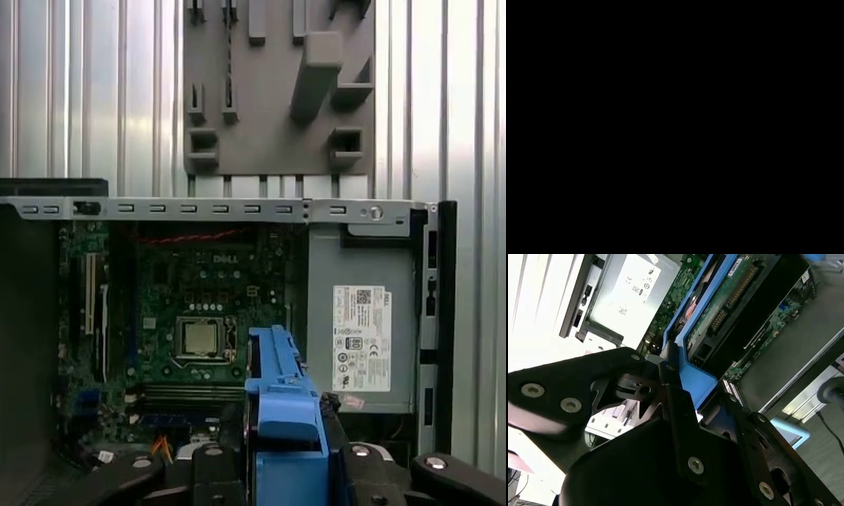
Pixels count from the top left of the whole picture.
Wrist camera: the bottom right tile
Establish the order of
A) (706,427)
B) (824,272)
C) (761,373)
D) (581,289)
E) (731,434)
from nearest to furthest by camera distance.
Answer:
(731,434)
(706,427)
(581,289)
(824,272)
(761,373)

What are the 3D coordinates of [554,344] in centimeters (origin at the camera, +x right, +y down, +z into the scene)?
(-27.3, -7.8, 46.5)

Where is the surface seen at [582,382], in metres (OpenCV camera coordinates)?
(-0.035, 0.001, 0.078)

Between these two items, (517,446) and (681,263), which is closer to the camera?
(517,446)

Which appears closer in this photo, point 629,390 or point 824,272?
point 629,390

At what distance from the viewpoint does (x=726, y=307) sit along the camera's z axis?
118 millimetres

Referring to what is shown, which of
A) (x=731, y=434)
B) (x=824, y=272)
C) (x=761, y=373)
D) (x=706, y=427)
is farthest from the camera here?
(x=761, y=373)

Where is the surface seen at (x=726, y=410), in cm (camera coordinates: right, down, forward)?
(2.8, 1.7, 11.1)

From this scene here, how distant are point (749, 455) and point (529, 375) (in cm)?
8.4

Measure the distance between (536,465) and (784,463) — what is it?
0.100 meters

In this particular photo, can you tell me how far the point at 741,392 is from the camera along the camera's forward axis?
45.9 cm

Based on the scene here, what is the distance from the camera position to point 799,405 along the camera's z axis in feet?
1.867

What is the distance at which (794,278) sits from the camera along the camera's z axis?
106 mm

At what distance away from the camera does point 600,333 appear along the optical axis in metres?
0.285

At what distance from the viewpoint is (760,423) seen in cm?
11.3

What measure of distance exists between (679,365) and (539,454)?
0.282ft

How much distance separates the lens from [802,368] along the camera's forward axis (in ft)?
1.034

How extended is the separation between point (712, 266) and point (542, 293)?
213 mm

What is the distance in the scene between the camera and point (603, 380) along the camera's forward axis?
9.0 cm

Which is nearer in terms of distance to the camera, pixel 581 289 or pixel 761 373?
pixel 581 289

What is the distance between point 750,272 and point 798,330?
33.3 centimetres

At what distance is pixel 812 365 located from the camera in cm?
31.0

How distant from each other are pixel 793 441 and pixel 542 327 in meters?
0.659
